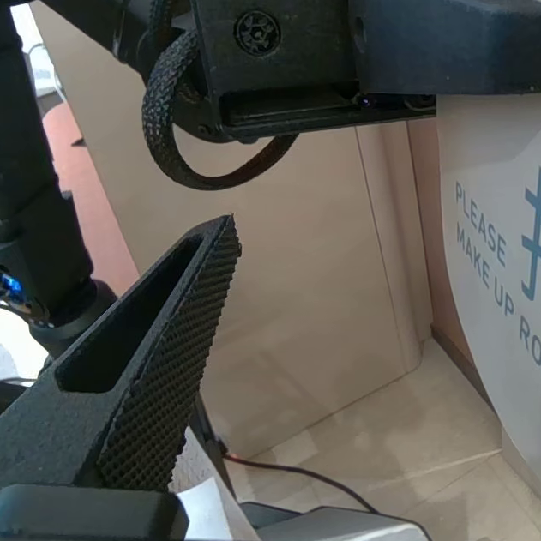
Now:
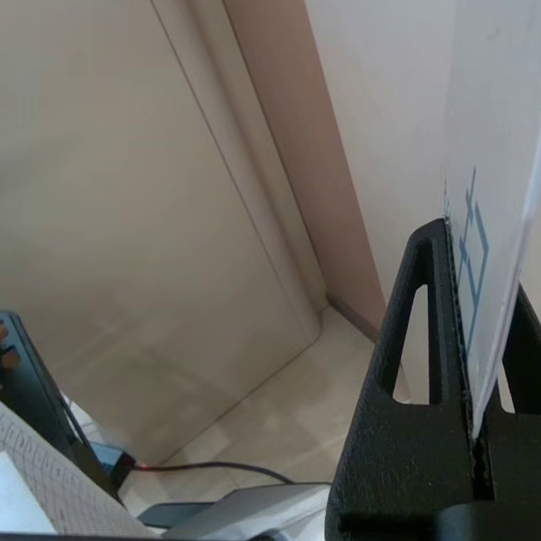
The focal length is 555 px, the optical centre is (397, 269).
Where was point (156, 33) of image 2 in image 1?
hidden
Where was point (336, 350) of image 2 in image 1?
[433, 381]
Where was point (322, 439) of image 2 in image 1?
[407, 470]
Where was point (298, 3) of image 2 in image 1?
hidden
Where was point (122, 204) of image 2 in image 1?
[271, 213]
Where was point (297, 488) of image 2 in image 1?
[382, 520]
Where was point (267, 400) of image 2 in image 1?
[358, 419]
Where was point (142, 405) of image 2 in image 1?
[247, 401]
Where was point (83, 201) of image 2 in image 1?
[240, 206]
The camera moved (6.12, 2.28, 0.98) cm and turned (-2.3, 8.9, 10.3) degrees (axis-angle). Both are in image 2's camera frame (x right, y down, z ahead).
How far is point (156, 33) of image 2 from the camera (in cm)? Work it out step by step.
Match in image 1: hidden, so can't triangulate
Estimated depth ≈ 73.9 cm
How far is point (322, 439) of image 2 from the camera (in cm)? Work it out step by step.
Match in image 1: (407, 470)
Lens distortion: small
With the camera's turn undone = (407, 470) rotated by (2.3, -8.9, -10.3) degrees = (355, 449)
Shift in x = 355 − 322 = 33 px
Pixels from centre = 355 − 397 = -42 px
Depth = (focal length × move right − pixels from centre × move ahead) / shift = (555 × 6.12 − (-42) × 0.98) / 33 = (3396.6 − (-41.16)) / 33 = 3437.76 / 33 = 104.2 cm
